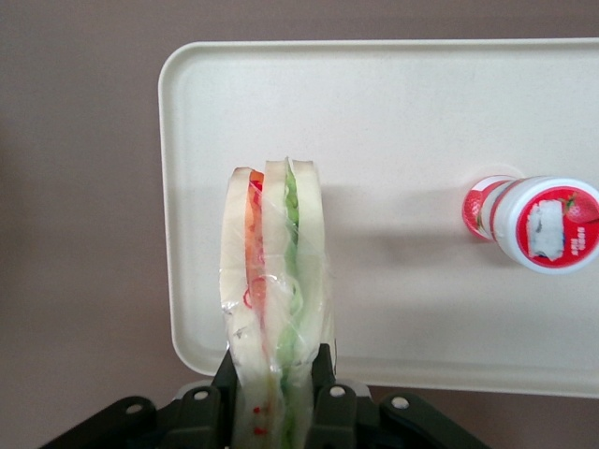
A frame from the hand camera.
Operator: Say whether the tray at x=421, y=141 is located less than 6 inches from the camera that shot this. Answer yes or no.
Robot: no
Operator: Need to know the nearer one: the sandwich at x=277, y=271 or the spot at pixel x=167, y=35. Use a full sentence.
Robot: Comparing the sandwich at x=277, y=271 and the spot at pixel x=167, y=35, the smaller distance from the camera belongs to the sandwich at x=277, y=271.
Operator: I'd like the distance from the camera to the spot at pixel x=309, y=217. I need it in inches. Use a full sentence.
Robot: Seen from the camera, the spot at pixel x=309, y=217 lies at a depth of 6.7 inches.
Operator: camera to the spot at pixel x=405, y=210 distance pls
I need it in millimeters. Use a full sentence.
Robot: From where the picture was taken, the spot at pixel x=405, y=210 is about 280 millimeters away.
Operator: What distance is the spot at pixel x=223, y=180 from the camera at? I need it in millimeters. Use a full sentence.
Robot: The spot at pixel x=223, y=180 is at a depth of 287 millimeters.
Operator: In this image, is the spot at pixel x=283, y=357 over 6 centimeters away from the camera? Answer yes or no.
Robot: yes
